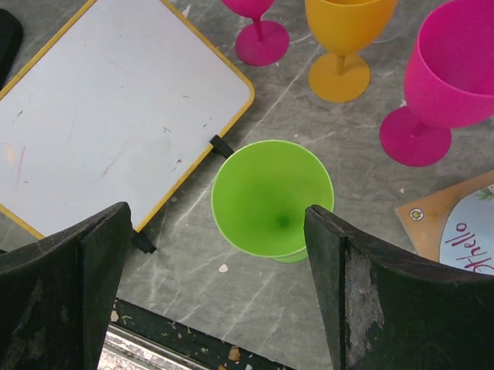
> Relative to the pink plastic goblet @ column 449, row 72, is the camera's pointing error a leftward one?
Options: no | yes
yes
> If a marble started at the pink plastic goblet and rolled straight toward the left edge of the photo, would it cross the photo's centre line?
Options: yes | no
yes
